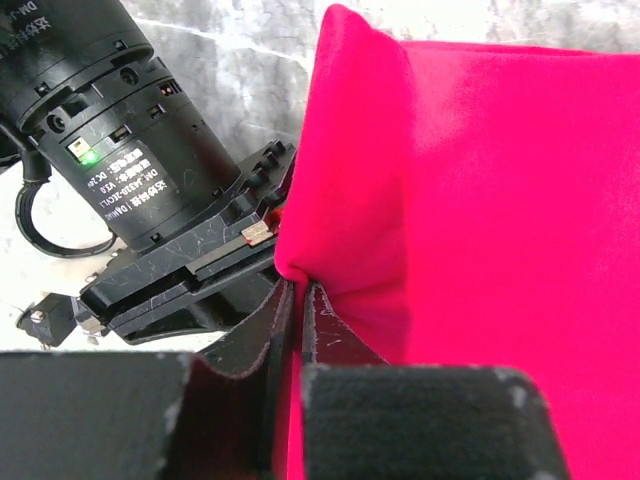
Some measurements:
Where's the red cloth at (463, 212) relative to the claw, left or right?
Right.
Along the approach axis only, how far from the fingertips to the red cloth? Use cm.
4.2 centimetres.
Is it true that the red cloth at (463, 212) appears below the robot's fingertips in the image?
No.
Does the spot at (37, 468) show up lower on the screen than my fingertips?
Yes.
